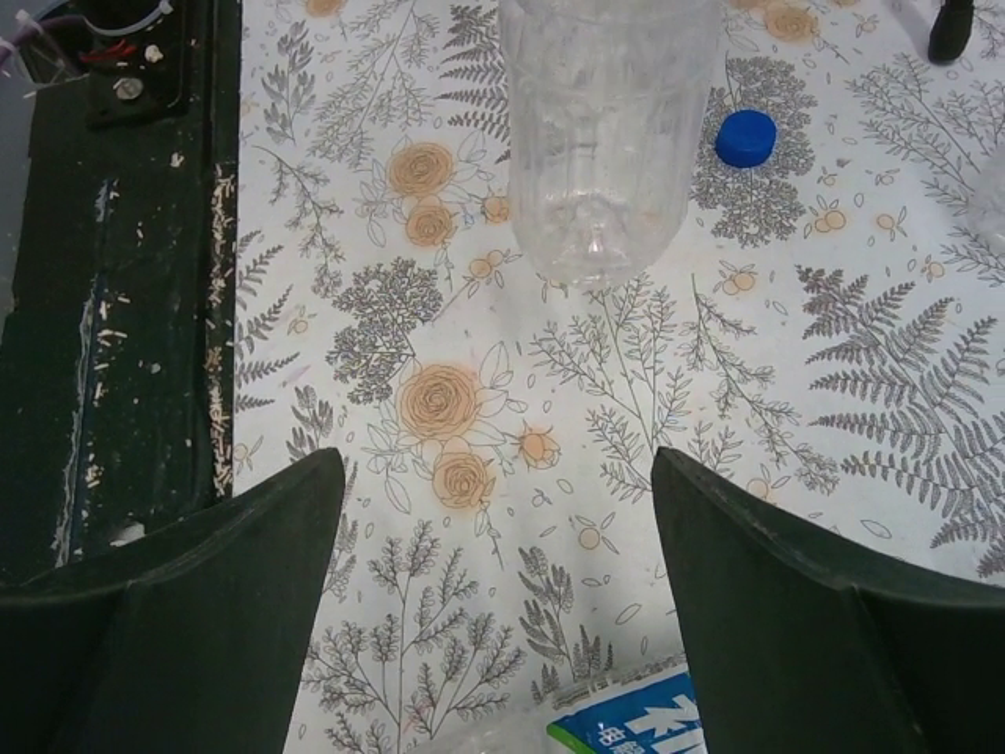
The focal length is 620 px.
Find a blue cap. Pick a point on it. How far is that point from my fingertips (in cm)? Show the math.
Where the fingertips would meet: at (497, 463), depth ~ 14.9 cm
Blue cap: at (745, 142), depth ~ 32.6 cm
Ahead = object depth - fingertip depth = 32.6 - 14.9 = 17.7 cm
Right of the fingertips ~ 13.0 cm
Down from the fingertips ~ -14.8 cm
Straight-line distance = sqrt(ahead**2 + right**2 + down**2) = sqrt(17.7**2 + 13.0**2 + (-14.8)**2) = 26.5 cm
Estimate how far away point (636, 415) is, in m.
0.290
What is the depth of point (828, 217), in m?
0.316
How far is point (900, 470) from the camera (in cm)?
26.6
